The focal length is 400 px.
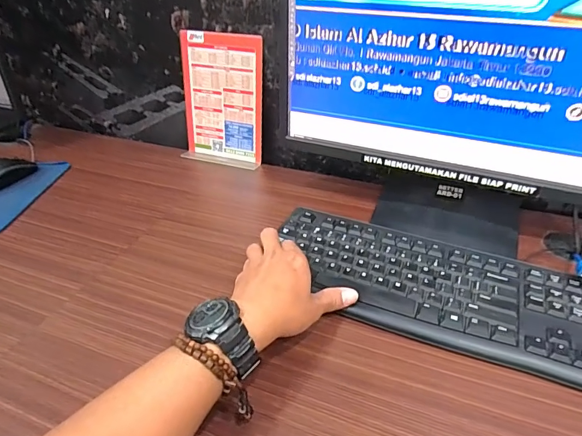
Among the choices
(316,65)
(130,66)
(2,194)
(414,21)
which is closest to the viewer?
(414,21)

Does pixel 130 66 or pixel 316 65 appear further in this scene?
pixel 130 66

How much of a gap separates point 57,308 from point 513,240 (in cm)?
55.6

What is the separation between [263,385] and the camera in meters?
0.357

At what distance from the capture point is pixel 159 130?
84.9 cm

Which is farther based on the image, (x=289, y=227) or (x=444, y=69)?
(x=289, y=227)

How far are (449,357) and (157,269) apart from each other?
0.339 metres

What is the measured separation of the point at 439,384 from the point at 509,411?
0.058 m

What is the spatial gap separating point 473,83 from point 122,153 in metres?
0.603

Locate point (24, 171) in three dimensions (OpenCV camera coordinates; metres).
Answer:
(-0.445, -0.077, 0.665)

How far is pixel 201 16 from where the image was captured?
2.130ft

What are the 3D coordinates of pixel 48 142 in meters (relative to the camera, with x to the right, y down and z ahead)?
(-0.494, -0.155, 0.813)

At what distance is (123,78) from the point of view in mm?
780

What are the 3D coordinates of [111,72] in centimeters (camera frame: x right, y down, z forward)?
(-35.1, -28.5, 78.1)

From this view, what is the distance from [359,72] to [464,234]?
0.821ft

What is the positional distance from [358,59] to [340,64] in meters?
0.024

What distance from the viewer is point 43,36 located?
806mm

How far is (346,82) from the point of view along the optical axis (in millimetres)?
516

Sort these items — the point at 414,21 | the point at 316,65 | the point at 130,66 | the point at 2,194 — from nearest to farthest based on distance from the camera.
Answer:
the point at 414,21, the point at 316,65, the point at 2,194, the point at 130,66

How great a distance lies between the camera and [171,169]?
2.291 feet

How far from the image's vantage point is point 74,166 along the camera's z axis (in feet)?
2.310

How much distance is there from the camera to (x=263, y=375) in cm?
36.6

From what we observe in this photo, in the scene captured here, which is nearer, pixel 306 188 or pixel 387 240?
pixel 387 240
